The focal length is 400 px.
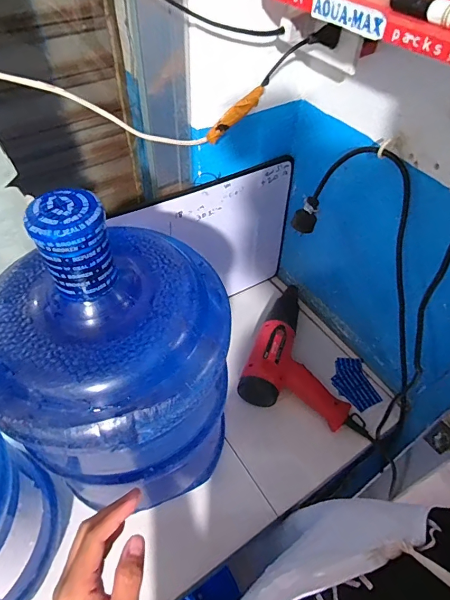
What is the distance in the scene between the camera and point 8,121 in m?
0.691

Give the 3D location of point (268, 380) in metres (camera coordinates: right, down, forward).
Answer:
(0.072, 0.135, 0.664)

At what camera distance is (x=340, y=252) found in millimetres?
707

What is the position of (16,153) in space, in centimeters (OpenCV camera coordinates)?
(-38.1, -26.6, 72.0)

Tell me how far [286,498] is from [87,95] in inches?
30.08

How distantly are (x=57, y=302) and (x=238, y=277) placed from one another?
522mm

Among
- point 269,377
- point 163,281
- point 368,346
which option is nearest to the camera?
point 163,281

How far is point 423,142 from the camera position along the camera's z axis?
19.04 inches

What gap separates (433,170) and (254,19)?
0.930 feet

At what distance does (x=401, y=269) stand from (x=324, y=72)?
11.74 inches

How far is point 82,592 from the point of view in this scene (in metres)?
0.287

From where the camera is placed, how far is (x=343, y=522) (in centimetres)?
31.6

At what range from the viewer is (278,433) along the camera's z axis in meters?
0.673

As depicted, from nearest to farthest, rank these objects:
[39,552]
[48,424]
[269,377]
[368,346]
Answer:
[48,424] → [39,552] → [269,377] → [368,346]

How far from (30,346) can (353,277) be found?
553mm

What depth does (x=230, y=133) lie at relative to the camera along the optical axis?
59.3 cm

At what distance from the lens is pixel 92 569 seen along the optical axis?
0.298 metres

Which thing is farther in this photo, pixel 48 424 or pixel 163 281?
pixel 163 281

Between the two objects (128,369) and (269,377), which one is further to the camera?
(269,377)

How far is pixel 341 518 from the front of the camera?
32.6 centimetres

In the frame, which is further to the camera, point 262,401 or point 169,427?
point 262,401

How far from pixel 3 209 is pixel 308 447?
0.580 m

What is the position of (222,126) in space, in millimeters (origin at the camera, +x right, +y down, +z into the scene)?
(-4, -213, 485)
